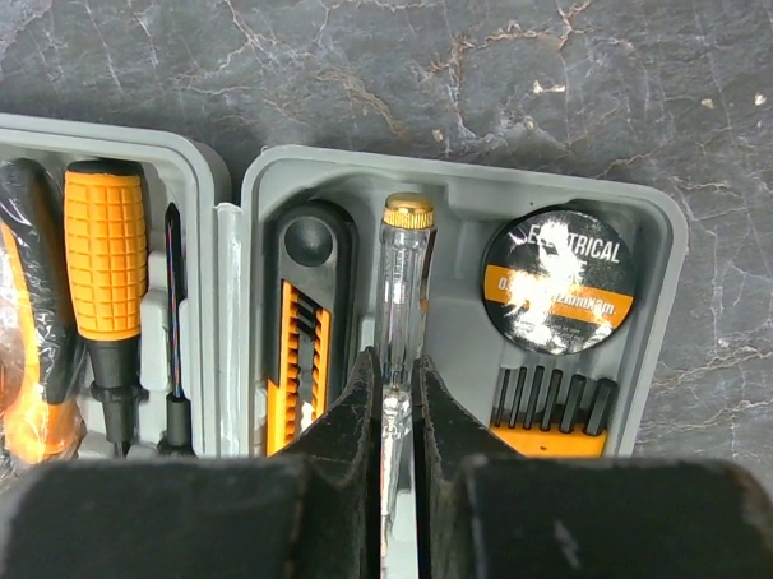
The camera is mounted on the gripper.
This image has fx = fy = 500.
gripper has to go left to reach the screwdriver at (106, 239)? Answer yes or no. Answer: yes
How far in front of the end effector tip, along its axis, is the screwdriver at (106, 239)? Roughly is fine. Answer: 3 centimetres
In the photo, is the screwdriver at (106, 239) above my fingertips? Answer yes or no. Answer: yes
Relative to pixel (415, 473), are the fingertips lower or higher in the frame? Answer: higher
